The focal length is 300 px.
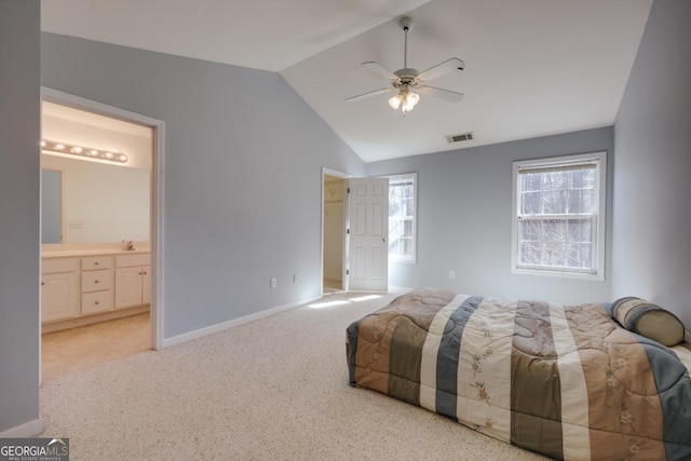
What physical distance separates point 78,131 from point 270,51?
268 cm

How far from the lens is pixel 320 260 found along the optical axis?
15.5 feet

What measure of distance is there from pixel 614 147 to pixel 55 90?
5522mm

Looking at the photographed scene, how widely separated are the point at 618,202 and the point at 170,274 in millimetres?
4834

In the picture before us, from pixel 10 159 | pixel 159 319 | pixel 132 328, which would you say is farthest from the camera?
pixel 132 328

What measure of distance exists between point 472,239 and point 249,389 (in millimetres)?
3762

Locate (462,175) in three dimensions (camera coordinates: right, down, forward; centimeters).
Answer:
(184, -86, 473)

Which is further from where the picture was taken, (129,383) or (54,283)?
(54,283)

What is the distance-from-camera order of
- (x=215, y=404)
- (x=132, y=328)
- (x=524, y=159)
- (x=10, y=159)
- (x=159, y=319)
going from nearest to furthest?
(x=10, y=159), (x=215, y=404), (x=159, y=319), (x=132, y=328), (x=524, y=159)

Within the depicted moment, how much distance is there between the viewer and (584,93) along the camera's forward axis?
3309 mm

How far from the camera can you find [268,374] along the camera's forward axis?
2.35 m

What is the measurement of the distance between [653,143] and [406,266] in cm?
351

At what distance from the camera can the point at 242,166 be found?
3.52 metres

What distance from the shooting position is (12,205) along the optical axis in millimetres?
1573

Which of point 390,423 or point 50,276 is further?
point 50,276

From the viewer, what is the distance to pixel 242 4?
228cm

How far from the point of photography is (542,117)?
3.77m

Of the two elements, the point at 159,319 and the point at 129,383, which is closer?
the point at 129,383

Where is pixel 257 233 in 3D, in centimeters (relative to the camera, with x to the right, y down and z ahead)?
(-108, 4, 371)

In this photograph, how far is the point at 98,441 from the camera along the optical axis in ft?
5.29

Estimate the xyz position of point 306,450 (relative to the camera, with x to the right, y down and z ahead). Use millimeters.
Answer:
(-203, 1135, 1554)

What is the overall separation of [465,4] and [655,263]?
2518 mm

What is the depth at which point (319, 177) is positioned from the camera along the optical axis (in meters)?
4.68
